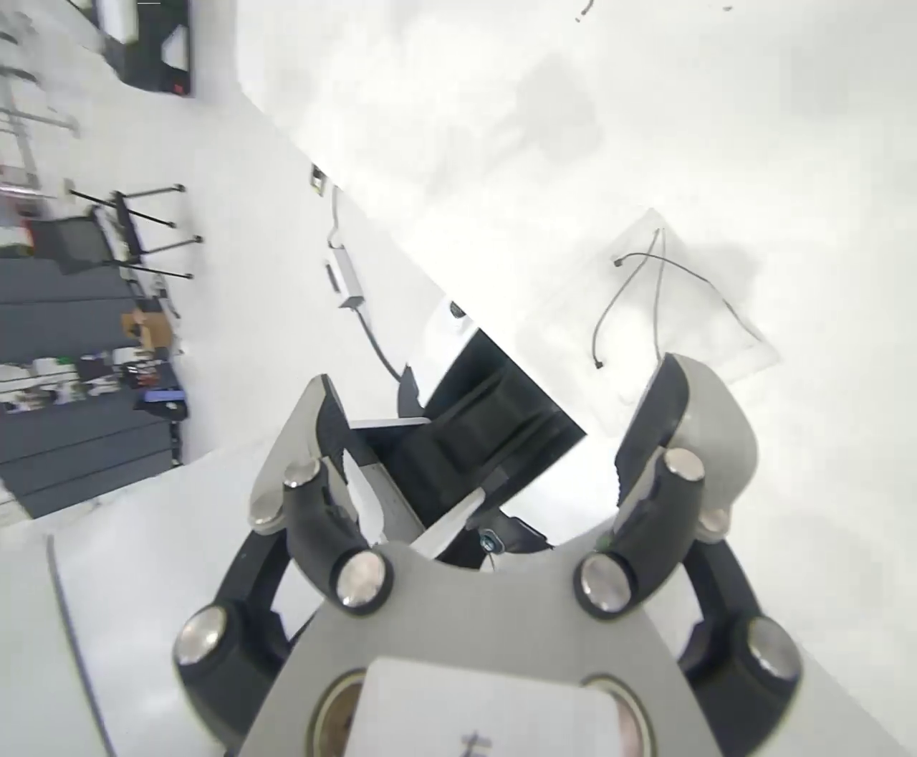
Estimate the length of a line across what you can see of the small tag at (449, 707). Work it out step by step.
Physical span ~ 3.7 cm
Edge pixels: (357, 707), (615, 707)
Span in the image = 615 - 357 = 258 px
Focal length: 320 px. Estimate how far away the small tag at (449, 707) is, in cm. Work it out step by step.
Distance from the camera = focal length * physical span / span in the image = 320 * 3.7 / 258 = 4.6 cm
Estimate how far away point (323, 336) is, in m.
1.741
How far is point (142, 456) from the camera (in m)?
3.418
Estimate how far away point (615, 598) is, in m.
0.054
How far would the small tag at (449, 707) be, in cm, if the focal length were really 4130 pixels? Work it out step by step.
Distance from the camera = focal length * physical span / span in the image = 4130 * 3.7 / 258 = 59.2 cm
